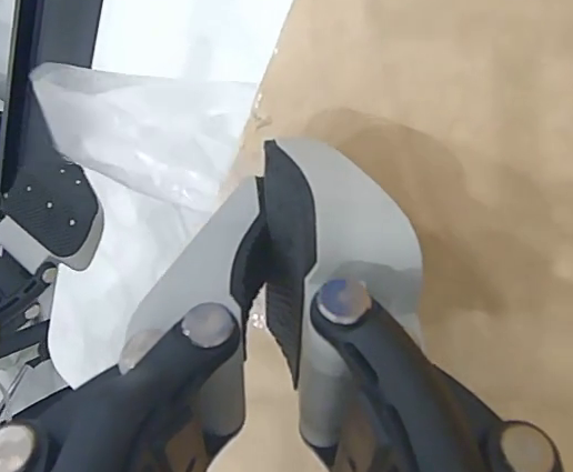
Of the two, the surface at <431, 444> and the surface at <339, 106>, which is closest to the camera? The surface at <431, 444>
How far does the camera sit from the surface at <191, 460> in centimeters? 8.6 cm
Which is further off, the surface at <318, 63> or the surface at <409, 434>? The surface at <318, 63>
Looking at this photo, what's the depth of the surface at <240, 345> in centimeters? 8.5 cm
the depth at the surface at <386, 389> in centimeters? 7.6 cm
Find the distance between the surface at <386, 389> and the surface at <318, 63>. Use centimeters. 7.2 cm
